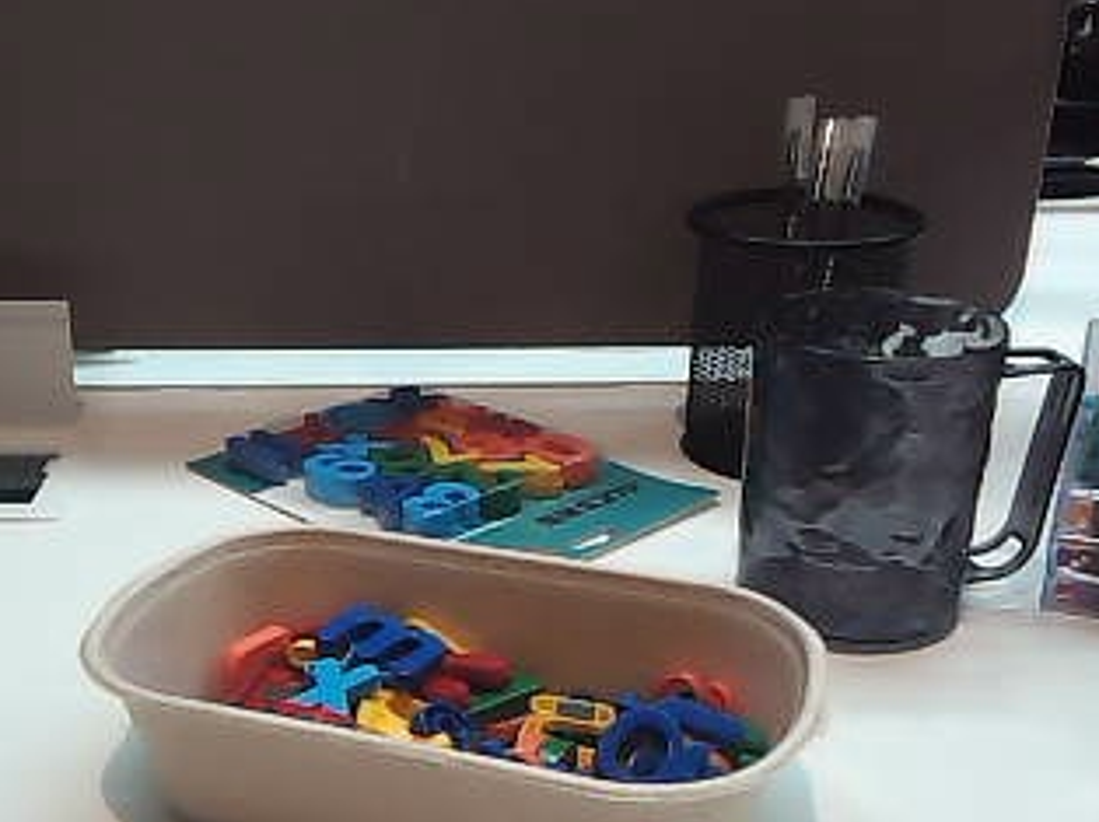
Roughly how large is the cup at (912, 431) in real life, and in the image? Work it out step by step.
Actual span ≈ 11.3 cm
Opposite edges: (893, 649), (924, 297)
Span in pixels = √((924 − 893)² + (649 − 297)²) = 353 px
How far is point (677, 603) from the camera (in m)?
0.434
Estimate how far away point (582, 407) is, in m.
0.710
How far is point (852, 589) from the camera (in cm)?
49.5
